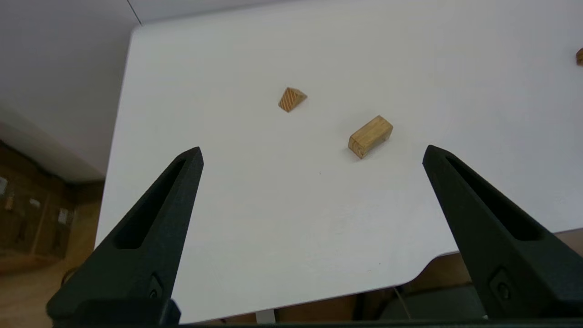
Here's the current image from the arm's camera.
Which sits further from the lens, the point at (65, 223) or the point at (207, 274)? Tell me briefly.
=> The point at (65, 223) is deeper.
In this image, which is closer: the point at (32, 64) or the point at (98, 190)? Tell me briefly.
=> It's the point at (32, 64).
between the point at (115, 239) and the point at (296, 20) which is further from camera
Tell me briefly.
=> My answer is the point at (296, 20).
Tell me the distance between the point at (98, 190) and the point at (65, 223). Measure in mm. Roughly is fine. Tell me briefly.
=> They're about 170 millimeters apart.
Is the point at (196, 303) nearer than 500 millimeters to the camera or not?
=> yes
